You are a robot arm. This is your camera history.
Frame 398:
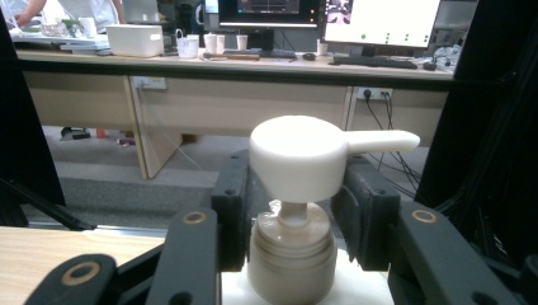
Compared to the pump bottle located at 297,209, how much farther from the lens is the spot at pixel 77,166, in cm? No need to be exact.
173
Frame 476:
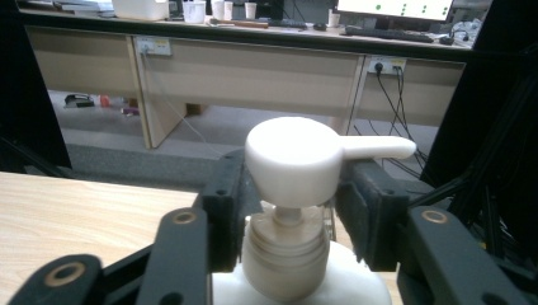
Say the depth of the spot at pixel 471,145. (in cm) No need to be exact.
110
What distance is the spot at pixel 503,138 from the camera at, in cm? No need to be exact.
97
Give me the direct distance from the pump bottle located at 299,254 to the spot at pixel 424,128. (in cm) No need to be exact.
179
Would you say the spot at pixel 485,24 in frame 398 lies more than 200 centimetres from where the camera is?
no
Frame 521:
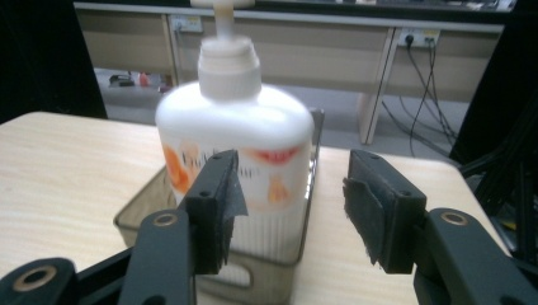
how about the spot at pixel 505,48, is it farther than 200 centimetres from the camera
no
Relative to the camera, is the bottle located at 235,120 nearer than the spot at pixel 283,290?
yes
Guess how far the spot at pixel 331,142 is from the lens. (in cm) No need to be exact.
168
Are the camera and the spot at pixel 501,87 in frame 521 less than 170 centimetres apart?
yes
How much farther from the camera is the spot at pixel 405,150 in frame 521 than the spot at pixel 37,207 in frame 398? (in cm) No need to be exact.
40
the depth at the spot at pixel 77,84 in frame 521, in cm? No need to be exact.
127
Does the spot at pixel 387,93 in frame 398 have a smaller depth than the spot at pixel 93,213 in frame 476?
no
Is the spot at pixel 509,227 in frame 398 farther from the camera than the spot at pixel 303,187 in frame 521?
yes
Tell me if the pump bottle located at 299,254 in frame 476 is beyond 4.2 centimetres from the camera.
yes
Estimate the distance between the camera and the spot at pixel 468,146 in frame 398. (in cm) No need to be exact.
108
